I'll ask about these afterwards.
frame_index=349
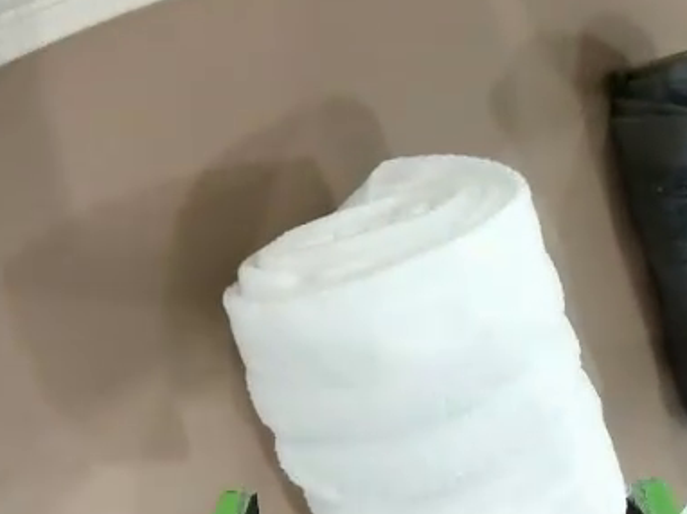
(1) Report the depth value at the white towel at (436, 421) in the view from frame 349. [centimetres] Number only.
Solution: 14.3
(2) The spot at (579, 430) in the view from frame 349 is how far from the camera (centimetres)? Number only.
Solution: 15.7
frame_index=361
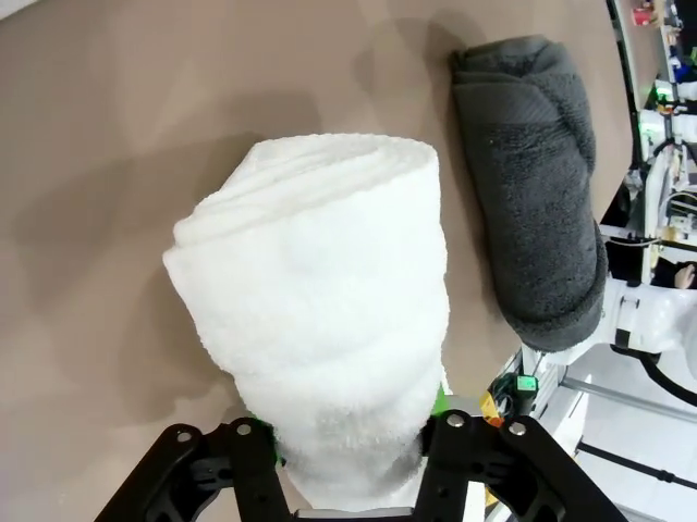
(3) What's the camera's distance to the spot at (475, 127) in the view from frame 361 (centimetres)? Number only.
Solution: 19.2
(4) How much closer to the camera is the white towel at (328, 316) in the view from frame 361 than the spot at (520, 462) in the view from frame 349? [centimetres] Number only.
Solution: 5.9
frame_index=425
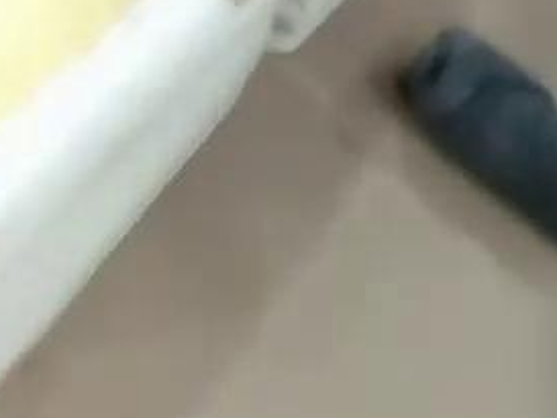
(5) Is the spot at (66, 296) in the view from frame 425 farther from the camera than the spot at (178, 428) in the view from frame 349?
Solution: yep
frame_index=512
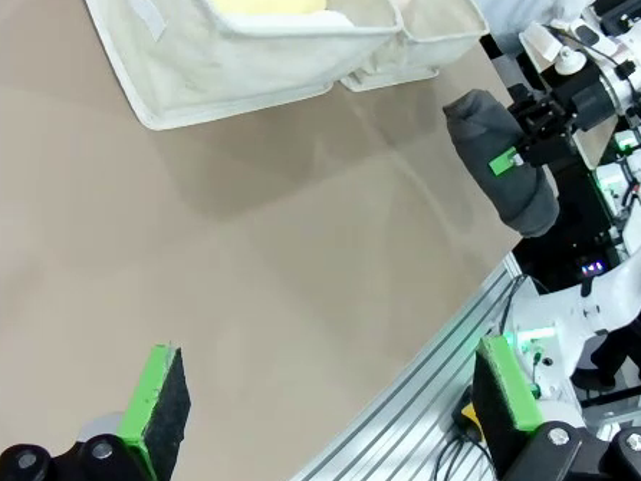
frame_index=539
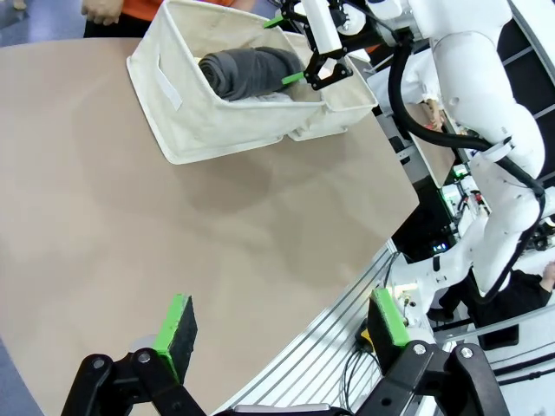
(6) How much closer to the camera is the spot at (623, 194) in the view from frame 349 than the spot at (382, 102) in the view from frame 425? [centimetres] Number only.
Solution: 26.1
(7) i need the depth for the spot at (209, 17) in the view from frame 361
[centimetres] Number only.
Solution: 12.1
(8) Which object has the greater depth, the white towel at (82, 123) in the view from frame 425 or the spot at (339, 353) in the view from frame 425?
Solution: spot at (339, 353) in the view from frame 425
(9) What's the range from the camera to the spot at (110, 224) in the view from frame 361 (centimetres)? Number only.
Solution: 11.5
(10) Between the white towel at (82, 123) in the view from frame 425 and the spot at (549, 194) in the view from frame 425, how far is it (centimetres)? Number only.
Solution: 32.4
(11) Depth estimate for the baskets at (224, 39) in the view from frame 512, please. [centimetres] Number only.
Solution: 35.9
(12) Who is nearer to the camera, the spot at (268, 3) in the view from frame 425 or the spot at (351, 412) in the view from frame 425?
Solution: spot at (268, 3) in the view from frame 425
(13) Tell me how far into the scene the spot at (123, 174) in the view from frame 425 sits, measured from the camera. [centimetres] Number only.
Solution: 34.7
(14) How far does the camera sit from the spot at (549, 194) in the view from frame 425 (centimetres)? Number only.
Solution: 50.0
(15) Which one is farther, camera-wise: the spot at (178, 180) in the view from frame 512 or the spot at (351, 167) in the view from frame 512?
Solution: spot at (351, 167) in the view from frame 512
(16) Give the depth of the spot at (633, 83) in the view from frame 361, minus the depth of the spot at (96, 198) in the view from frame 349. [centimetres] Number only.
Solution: 93.7
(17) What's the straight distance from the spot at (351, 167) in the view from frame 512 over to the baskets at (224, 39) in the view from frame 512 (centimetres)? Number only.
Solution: 27.9
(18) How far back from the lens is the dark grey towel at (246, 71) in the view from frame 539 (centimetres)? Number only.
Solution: 41.8
